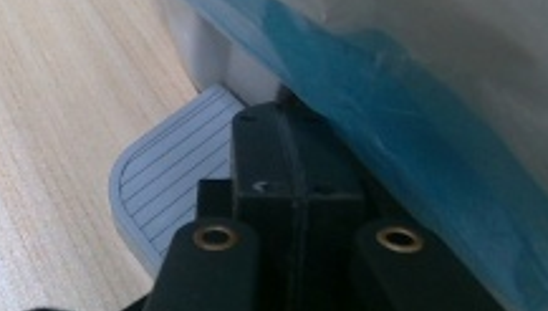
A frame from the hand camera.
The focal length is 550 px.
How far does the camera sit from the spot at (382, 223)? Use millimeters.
73 millimeters
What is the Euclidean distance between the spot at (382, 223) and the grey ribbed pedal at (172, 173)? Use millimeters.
39 millimeters
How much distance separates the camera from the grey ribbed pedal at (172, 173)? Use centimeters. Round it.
10 centimeters
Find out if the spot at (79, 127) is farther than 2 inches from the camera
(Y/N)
Y
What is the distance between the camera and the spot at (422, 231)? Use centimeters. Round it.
7 centimeters
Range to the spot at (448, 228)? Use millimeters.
76 millimeters
